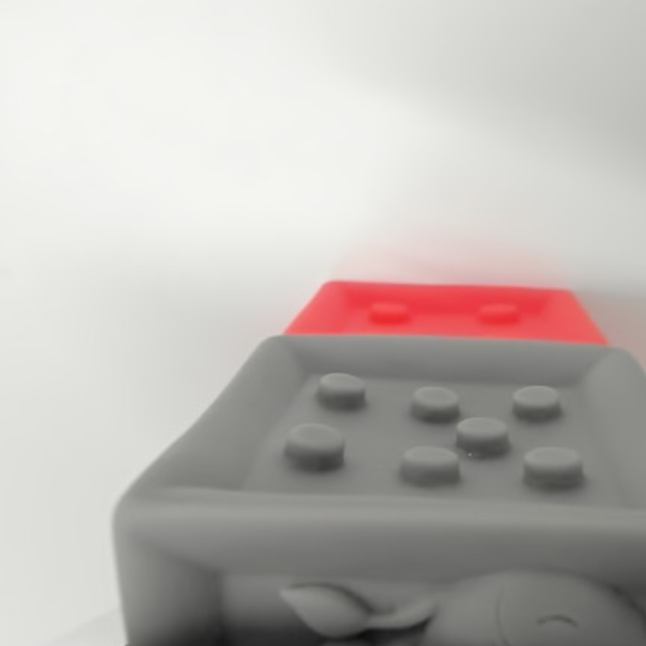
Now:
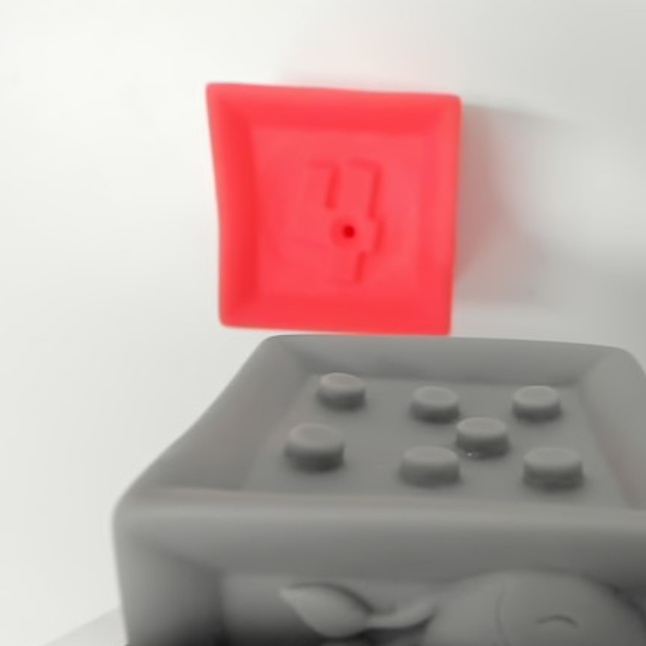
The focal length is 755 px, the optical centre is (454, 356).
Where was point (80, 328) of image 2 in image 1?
[93, 562]
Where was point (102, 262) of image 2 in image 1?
[120, 486]
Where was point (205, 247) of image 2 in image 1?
hidden
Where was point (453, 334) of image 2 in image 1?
hidden
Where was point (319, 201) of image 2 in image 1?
hidden
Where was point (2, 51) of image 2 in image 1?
out of view
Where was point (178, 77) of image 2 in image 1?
[214, 266]
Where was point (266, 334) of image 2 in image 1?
hidden
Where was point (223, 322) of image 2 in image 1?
out of view
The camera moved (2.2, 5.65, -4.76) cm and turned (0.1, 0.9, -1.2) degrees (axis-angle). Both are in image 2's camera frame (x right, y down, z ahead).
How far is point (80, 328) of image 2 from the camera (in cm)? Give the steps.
Same point in image 1: (93, 562)
Lens distortion: small
Corrected for the turn = (93, 562) rotated by (-0.1, -0.9, 1.2) degrees = (74, 557)
Shift in y = 557 − 328 = 229 px
Pixels from centre = 557 − 356 = 201 px
Depth = (focal length × move down − pixels from centre × move ahead) / shift = (755 × 5.65 − 201 × (-4.76)) / 229 = (4265.75 − (-956.76)) / 229 = 5222.51 / 229 = 22.8 cm
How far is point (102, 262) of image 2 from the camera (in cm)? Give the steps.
Same point in image 1: (120, 486)
Lens distortion: small
Corrected for the turn = (120, 486) rotated by (-0.1, -0.9, 1.2) degrees = (103, 481)
Shift in y = 481 − 262 = 219 px
Pixels from centre = 481 − 356 = 125 px
Depth = (focal length × move down − pixels from centre × move ahead) / shift = (755 × 5.65 − 125 × (-4.76)) / 219 = (4265.75 − (-595)) / 219 = 4860.75 / 219 = 22.2 cm
